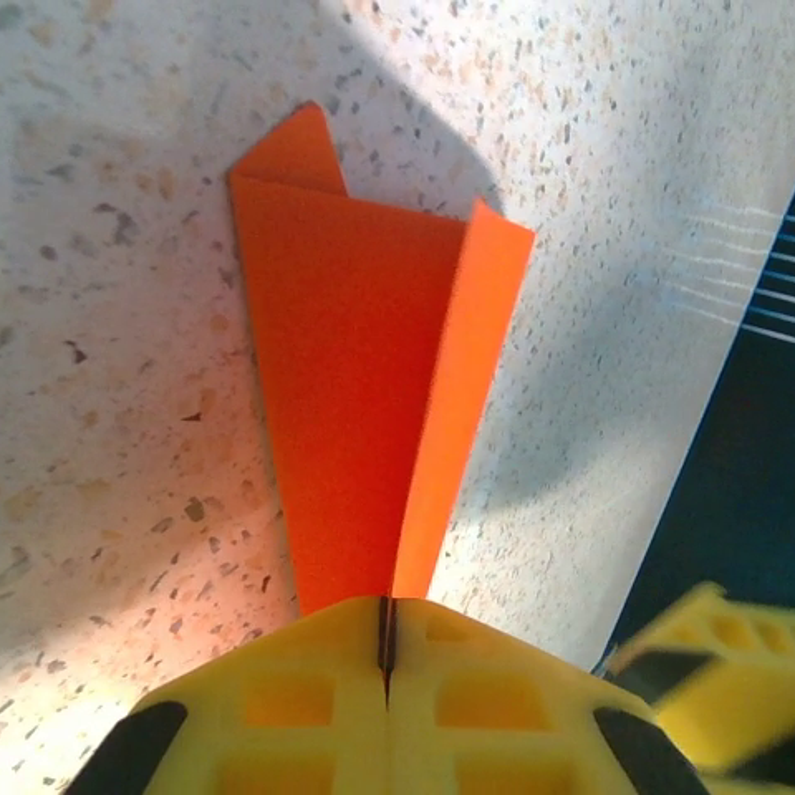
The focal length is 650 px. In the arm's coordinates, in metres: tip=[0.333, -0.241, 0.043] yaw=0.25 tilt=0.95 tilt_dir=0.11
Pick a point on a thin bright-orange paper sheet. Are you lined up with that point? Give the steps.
Thin bright-orange paper sheet: pixel (381, 305)
Going straight down, the gripper lands at: (234, 535)
Offset right in the picture ≈ 0.025 m
Offset up in the picture ≈ 0.037 m
Picture right, in the arm's axes = (cos(yaw), sin(yaw)) = (cos(0.25), sin(0.25)) = (0.969, 0.247)
Picture up, in the arm's axes = (-sin(yaw), cos(yaw)) = (-0.247, 0.969)
Move = offset right × picture right + offset up × picture up = 0.025 × (0.969, 0.247) + 0.037 × (-0.247, 0.969) = (0.015, 0.042) m
Goal = tip + move = (0.333, -0.241) + (0.015, 0.042) = (0.348, -0.199) m
Distance to move = √(0.015² + 0.042²) = 0.045 m
Lined up (within 0.02 m)? 0.045 ≥ 0.02, so no
